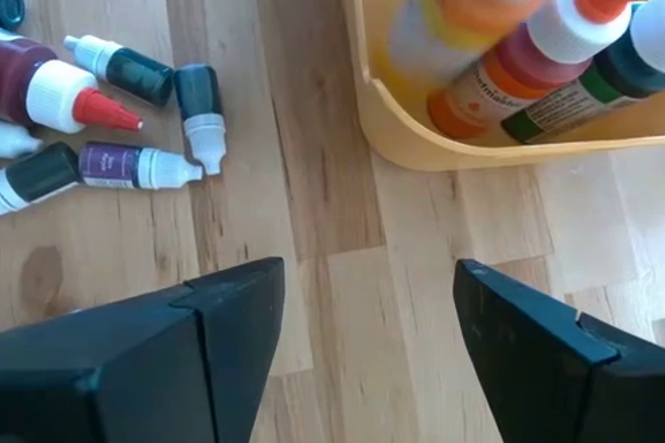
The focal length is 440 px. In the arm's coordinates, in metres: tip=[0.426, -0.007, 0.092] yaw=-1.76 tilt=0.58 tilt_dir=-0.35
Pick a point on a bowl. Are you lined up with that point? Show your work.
Bowl: at (487, 155)
Where the gripper would land: (332, 285)
Offset right in the picture ≈ 0.042 m
Offset up in the picture ≈ 0.041 m
Picture right, in the arm's axes = (cos(yaw), sin(yaw)) = (cos(-1.76), sin(-1.76)) = (-0.188, -0.982)
Picture up, in the arm's axes = (-sin(yaw), cos(yaw)) = (0.982, -0.188)
Move = offset right · picture right + offset up · picture up = 0.042 · (-0.188, -0.982) + 0.041 · (0.982, -0.188) = (0.032, -0.049) m
Target = tip + move = (0.426, -0.007) + (0.032, -0.049) = (0.458, -0.056) m
Length of the move = √(0.032² + (-0.049)²) = 0.059 m
Lined up (within 0.02 m)? 0.059 ≥ 0.02, so no
